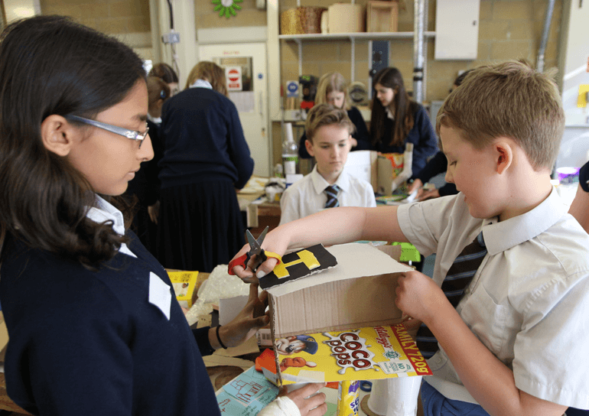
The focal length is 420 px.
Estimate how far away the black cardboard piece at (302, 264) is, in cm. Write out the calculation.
Edge pixels: (259, 281), (335, 257)
Actual span ≈ 15.2 cm
Apparent span = √((335 − 259)² + (281 − 257)²) = 80 px
Depth = focal length × actual span / apparent span = 420 × 15.2 / 80 = 79.8 cm
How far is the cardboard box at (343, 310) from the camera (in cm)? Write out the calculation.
Edge pixels: (275, 368), (430, 368)
Actual span ≈ 29.9 cm
Apparent span = 430 − 275 = 155 px
Depth = focal length × actual span / apparent span = 420 × 29.9 / 155 = 81.0 cm
